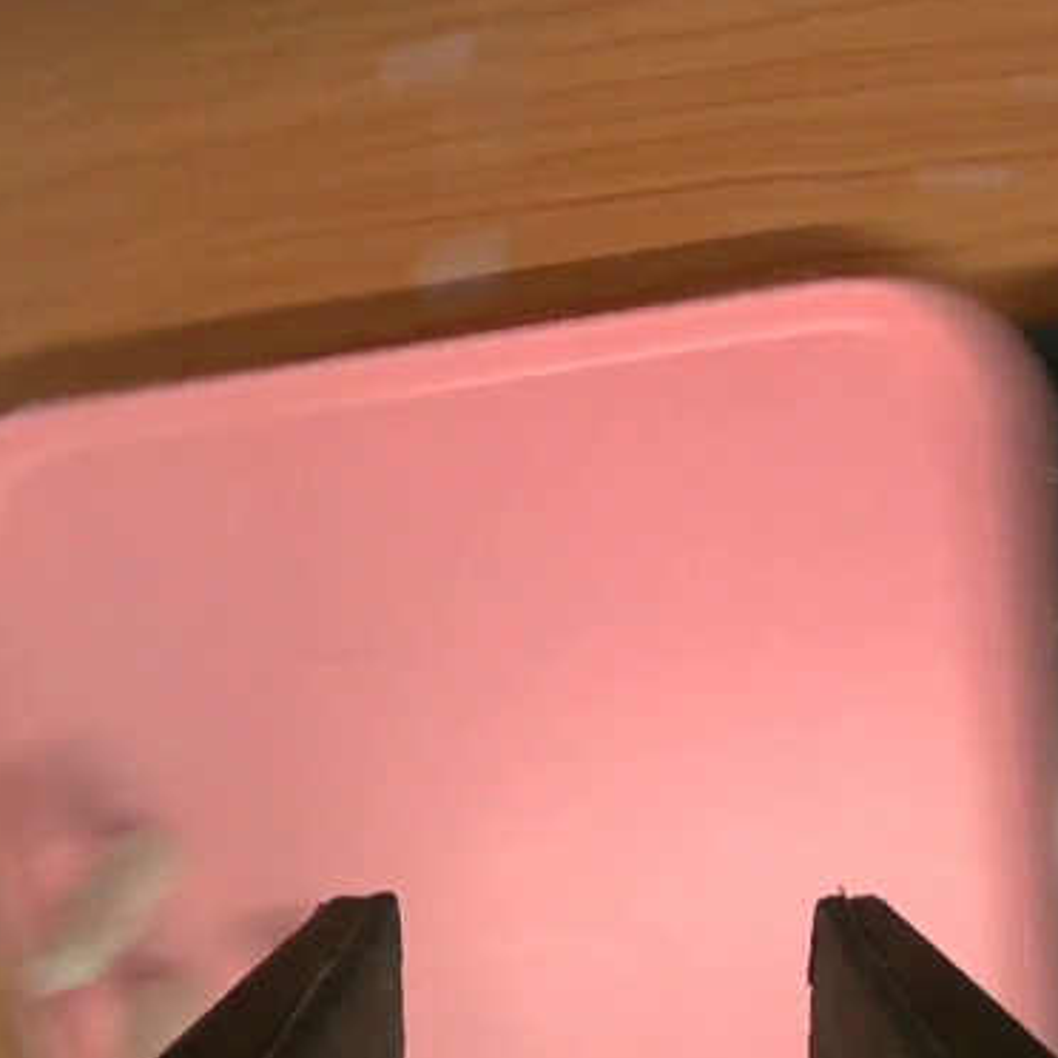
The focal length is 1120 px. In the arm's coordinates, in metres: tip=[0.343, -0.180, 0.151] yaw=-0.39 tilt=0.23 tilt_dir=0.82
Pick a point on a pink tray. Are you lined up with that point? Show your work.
Pink tray: pixel (618, 635)
Where the gripper would land: (558, 590)
Gap right in the image ~ 0.012 m
Gap up in the image ~ -0.010 m
Image right, in the arm's axes = (cos(yaw), sin(yaw)) = (cos(-0.39), sin(-0.39)) = (0.925, -0.380)
Image up, in the arm's axes = (-sin(yaw), cos(yaw)) = (0.380, 0.925)
Move = gap right * image right + gap up * image up = 0.012 * (0.925, -0.380) + (-0.010) * (0.380, 0.925) = (0.007, -0.014) m
Goal = tip + move = (0.343, -0.180) + (0.007, -0.014) = (0.350, -0.194) m
Length of the move = sqrt(0.007**2 + (-0.014)**2) = 0.016 m
Lined up (within 0.02 m)? 0.016 < 0.02, so yes
